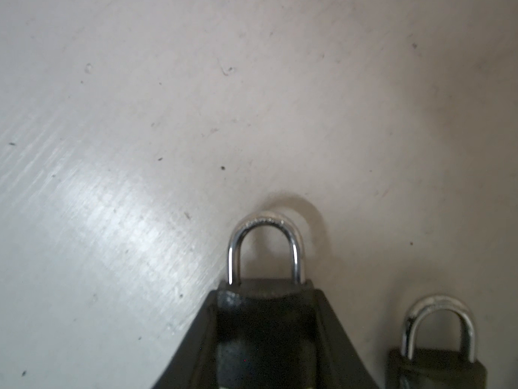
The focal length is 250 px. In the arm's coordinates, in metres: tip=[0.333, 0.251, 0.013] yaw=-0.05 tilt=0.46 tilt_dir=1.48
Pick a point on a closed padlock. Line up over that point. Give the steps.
Closed padlock: pixel (264, 250)
Spot straight below the gripper: (264, 304)
Offset right in the picture ~ 0.000 m
Offset up in the picture ~ 0.018 m
Picture right, in the arm's axes = (cos(yaw), sin(yaw)) = (cos(-0.05), sin(-0.05)) = (0.999, -0.050)
Picture up, in the arm's axes = (-sin(yaw), cos(yaw)) = (0.050, 0.999)
Move = offset right * picture right + offset up * picture up = 0.000 * (0.999, -0.050) + 0.018 * (0.050, 0.999) = (0.001, 0.018) m
Target = tip + move = (0.333, 0.251) + (0.001, 0.018) = (0.334, 0.269) m
Length of the move = sqrt(0.001**2 + 0.018**2) = 0.018 m
Lined up before moving (within 0.02 m)? 0.018 < 0.02, so yes
